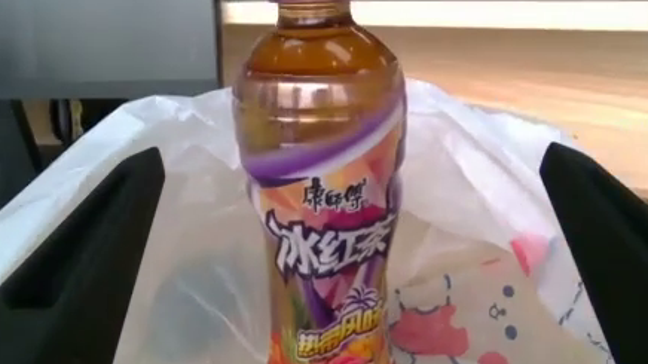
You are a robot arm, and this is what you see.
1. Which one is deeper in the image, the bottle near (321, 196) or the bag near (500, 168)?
the bag
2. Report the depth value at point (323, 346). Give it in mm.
approximately 202 millimetres
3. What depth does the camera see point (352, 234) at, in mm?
approximately 173 millimetres
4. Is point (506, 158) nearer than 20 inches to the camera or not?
yes
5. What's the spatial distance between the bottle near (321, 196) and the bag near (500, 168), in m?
approximately 0.138 metres
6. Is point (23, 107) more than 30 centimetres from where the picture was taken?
yes
